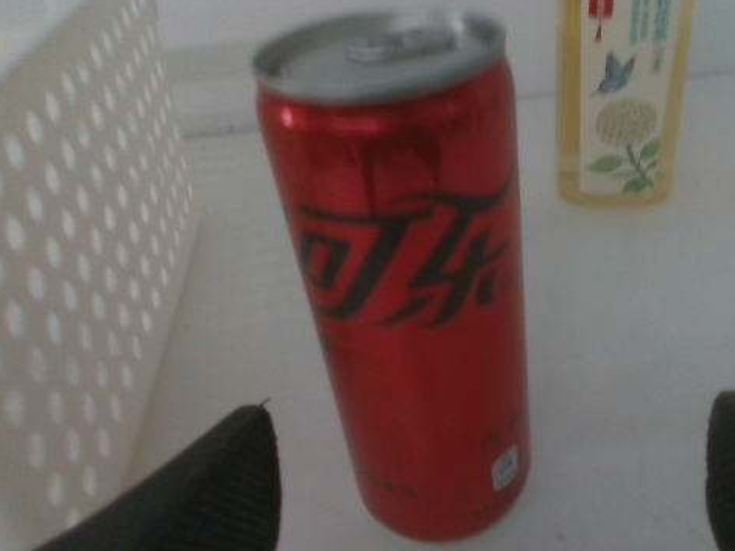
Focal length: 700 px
Q1. Sideways and up-down adjustment to point the claw at the bottle seen at (625, 30)?
1: left: 0.064 metres, then down: 0.060 metres
2: right: 0.064 metres, then up: 0.060 metres
3: right: 0.064 metres, then down: 0.060 metres
4: left: 0.064 metres, then up: 0.060 metres
A1. 2

Q2. in gripper-cam coordinates, is the can seen at (385, 97) an up move or a down move?
1: down
2: up
A2. 2

Q3. What is the distance between the camera and the bottle seen at (625, 30)?
1: 0.301 metres
2: 0.175 metres
3: 0.059 metres
4: 0.102 metres
A3. 1

Q4. Horizontal alignment with the can seen at (385, 97) requires moving which way, left or right?
1: left
2: right
A4. 1

